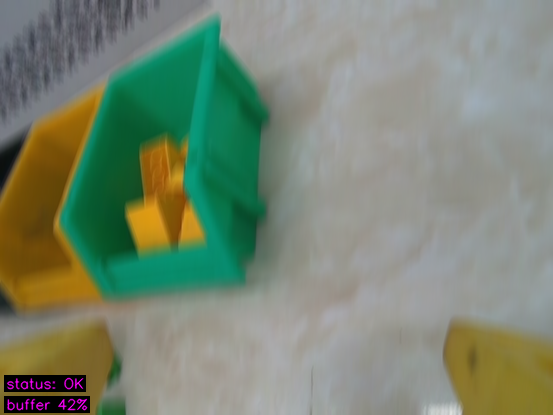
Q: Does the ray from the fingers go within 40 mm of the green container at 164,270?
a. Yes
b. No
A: b. No
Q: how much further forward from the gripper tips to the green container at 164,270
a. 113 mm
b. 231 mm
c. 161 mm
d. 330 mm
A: a. 113 mm
